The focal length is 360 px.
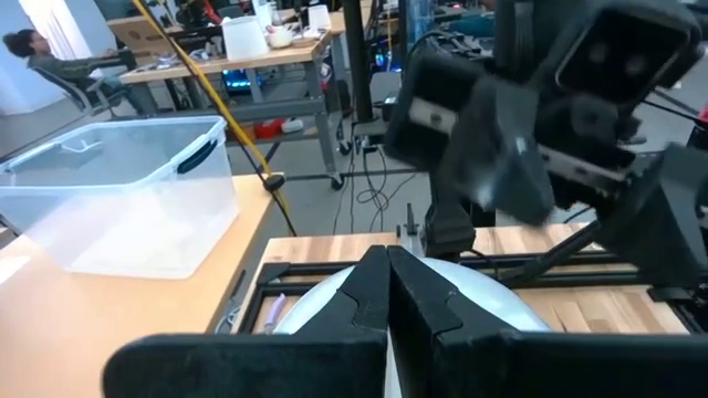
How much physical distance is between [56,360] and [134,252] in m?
0.233

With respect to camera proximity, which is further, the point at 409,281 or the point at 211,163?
the point at 211,163

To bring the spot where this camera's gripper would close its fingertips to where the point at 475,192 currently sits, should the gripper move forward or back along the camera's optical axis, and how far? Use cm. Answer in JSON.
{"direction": "forward", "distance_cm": 7.3}

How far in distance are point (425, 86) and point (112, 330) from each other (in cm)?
80.9

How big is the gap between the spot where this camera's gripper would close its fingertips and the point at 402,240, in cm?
74.8

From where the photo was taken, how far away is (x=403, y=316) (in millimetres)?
81

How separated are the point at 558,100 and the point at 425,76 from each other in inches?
3.03

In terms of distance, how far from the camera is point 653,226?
156mm

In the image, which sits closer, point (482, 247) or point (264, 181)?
point (482, 247)

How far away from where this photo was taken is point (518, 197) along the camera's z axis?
150 millimetres

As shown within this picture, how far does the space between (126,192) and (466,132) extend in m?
0.689

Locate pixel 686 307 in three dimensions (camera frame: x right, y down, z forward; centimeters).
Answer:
(56.7, 18.1, 61.3)

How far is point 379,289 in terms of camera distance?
7.6cm

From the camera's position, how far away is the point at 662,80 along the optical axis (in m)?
0.189

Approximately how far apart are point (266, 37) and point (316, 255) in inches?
78.98

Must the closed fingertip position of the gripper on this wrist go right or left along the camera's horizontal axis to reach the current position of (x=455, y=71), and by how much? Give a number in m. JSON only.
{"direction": "right", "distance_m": 0.043}

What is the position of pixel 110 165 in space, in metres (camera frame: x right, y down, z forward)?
(-0.692, -0.105, 0.996)

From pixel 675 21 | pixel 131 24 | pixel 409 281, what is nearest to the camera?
pixel 409 281

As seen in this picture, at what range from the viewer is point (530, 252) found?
76.3 centimetres

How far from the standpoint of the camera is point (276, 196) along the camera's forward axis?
109.1cm

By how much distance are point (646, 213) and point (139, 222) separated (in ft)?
2.632

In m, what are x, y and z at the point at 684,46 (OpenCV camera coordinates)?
(0.161, -0.077, 0.175)

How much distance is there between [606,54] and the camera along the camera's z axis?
0.605ft

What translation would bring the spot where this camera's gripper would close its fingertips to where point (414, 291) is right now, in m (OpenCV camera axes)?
(0.002, -0.001, -0.034)

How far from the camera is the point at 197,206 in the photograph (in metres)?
0.828

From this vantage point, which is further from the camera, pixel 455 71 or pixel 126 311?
pixel 126 311

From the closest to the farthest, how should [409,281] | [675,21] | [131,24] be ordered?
1. [409,281]
2. [675,21]
3. [131,24]
